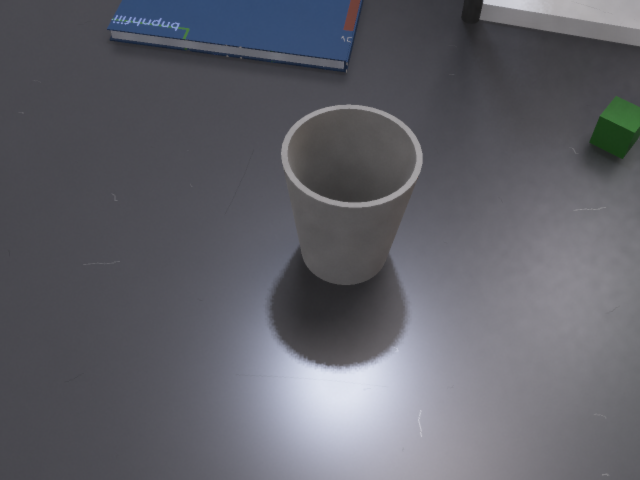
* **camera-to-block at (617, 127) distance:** 48.9 centimeters
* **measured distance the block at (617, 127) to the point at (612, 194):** 4.1 centimeters
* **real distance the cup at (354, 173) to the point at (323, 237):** 5.5 centimeters
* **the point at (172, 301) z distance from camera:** 43.0 centimeters
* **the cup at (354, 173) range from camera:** 44.1 centimeters
